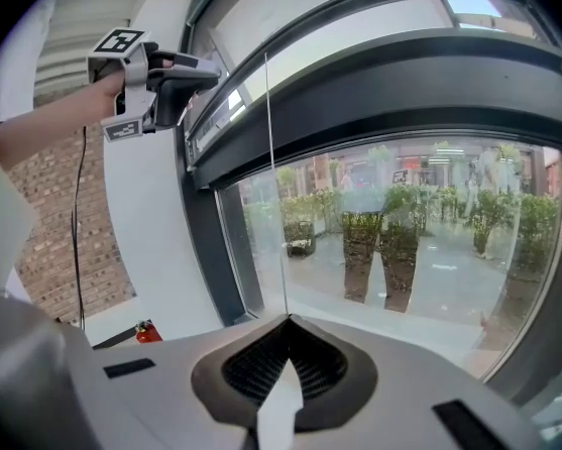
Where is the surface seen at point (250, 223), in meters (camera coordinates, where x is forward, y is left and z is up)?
(0.516, 0.103, 0.006)

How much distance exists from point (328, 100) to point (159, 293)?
2.280 ft

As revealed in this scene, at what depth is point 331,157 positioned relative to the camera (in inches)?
11.13

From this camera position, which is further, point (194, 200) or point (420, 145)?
point (194, 200)

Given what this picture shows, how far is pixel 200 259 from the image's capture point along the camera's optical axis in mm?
523

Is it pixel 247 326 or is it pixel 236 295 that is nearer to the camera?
pixel 247 326

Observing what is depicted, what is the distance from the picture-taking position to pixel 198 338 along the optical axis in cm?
6.5

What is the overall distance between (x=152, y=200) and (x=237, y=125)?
1.329 ft

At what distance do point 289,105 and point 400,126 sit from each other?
147 millimetres

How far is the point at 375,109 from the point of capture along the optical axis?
0.124 metres

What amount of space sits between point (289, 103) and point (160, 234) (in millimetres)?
540

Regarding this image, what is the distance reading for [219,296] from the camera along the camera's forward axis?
1.823 ft

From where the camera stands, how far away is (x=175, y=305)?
0.477 metres

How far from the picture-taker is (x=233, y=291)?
1.937ft

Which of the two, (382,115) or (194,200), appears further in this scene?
(194,200)

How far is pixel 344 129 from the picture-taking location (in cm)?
16.9

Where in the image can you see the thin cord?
[271, 141]

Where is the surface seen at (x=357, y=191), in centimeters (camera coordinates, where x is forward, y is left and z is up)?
(27.2, -14.6, 6.7)
